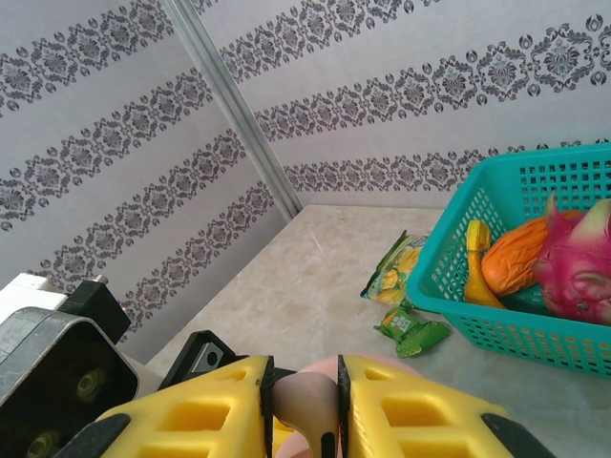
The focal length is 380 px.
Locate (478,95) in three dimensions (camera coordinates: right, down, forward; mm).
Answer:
(221, -175, 475)

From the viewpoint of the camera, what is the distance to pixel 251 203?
84.9 centimetres

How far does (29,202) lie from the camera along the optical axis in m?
0.579

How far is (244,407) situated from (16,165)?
2.199 ft

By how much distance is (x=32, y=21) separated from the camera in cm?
56.4

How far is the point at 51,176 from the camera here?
23.41 inches

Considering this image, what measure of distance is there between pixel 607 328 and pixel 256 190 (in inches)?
27.57

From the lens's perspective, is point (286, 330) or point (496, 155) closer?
point (496, 155)

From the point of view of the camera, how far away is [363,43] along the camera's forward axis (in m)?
0.529

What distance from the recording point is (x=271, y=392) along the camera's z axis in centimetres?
8.7

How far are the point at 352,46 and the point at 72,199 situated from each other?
51.0 centimetres

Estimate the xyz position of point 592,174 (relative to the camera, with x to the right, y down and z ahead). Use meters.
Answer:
(0.324, -0.067, 0.419)

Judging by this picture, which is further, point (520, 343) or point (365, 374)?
point (520, 343)

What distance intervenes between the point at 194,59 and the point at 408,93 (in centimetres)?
43.7

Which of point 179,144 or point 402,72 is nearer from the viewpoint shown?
point 402,72

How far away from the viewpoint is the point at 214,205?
0.791 meters

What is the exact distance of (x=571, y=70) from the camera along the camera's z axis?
15.61 inches

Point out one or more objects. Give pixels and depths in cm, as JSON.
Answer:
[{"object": "dragon fruit", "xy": [578, 272], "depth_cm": 31.8}, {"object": "teal basket", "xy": [450, 229], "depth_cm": 41.9}, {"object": "table", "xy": [305, 277], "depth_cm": 65.5}]
